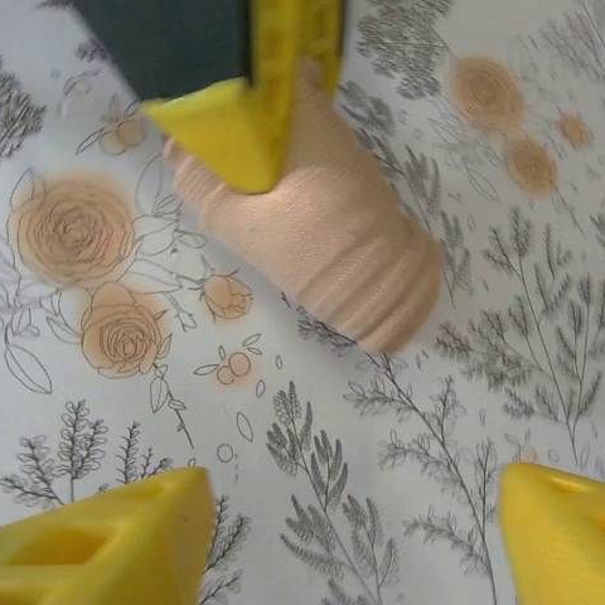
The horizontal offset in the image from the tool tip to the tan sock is 0.7 cm left.
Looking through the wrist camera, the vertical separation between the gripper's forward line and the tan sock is 2.9 cm up.
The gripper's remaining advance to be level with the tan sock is 6.8 cm.
